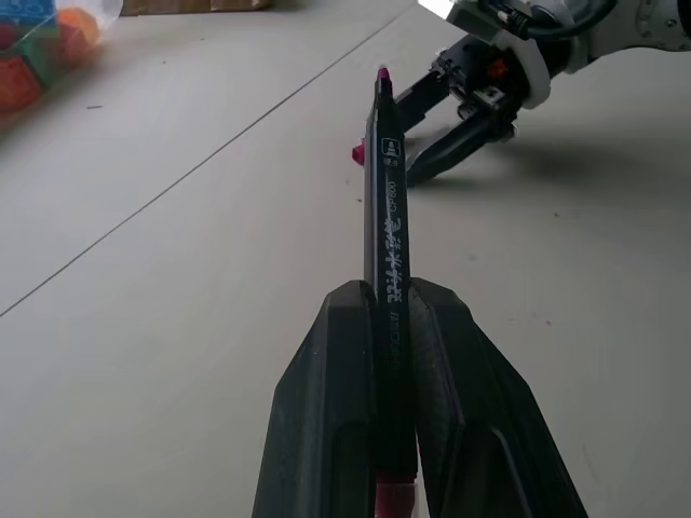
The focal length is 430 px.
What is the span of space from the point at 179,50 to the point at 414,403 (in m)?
0.460

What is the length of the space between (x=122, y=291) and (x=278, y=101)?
20.8cm

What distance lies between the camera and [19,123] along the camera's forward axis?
346 millimetres

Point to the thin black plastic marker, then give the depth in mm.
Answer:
(388, 206), 109 mm

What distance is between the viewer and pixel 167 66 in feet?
1.331

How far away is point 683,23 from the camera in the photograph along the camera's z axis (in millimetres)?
231

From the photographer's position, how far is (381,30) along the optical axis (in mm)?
448

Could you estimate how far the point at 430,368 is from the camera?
71 millimetres

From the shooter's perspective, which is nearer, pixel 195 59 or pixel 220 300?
pixel 220 300

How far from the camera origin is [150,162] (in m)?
0.306

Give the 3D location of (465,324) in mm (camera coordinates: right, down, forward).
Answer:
(21, 11, 74)

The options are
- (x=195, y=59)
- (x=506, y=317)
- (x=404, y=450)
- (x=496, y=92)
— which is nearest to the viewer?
(x=404, y=450)

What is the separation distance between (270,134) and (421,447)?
29.3 centimetres

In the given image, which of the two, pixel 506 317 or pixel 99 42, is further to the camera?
pixel 99 42

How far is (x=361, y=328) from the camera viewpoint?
73mm

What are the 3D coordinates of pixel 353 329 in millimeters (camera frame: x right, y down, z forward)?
(1, 12, 73)

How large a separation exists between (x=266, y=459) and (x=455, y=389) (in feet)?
0.095

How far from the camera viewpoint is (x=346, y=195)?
27.6 cm
